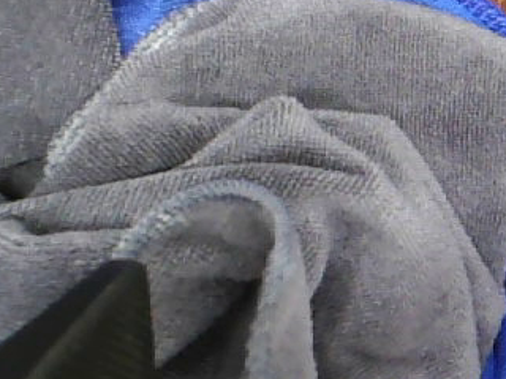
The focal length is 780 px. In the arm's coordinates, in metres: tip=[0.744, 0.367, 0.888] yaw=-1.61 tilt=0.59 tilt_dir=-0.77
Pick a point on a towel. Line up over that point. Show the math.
Towel: at (318, 215)
Going straight down, the gripper lands at: (315, 293)
Offset right in the image ≈ 0.016 m
Offset up in the image ≈ 0.011 m
Image right, in the arm's axes = (cos(yaw), sin(yaw)) = (cos(-1.61), sin(-1.61)) = (-0.039, -0.999)
Image up, in the arm's axes = (-sin(yaw), cos(yaw)) = (0.999, -0.039)
Move = offset right · image right + offset up · image up = 0.016 · (-0.039, -0.999) + 0.011 · (0.999, -0.039) = (0.010, -0.016) m
Goal = tip + move = (0.744, 0.367) + (0.010, -0.016) = (0.754, 0.351) m
Length of the move = √(0.010² + (-0.016)²) = 0.019 m
Lined up already (within 0.02 m)? 0.019 < 0.02, so yes
